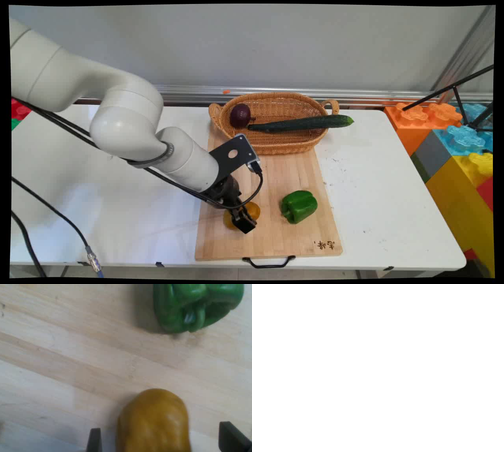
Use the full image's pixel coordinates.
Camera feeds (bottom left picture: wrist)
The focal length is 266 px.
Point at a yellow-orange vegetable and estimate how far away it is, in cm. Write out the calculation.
Pixel: (154, 431)
Edges: (116, 436), (188, 430)
Apparent size = sqrt((188 - 116)^2 + (436 - 430)^2) = 72 px
Real size ≈ 5.5 cm
Depth = focal length * real size / apparent size = 266 * 5.5 / 72 = 20.3 cm
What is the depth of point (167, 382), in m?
0.24
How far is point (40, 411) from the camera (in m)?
0.24
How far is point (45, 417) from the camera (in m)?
0.24
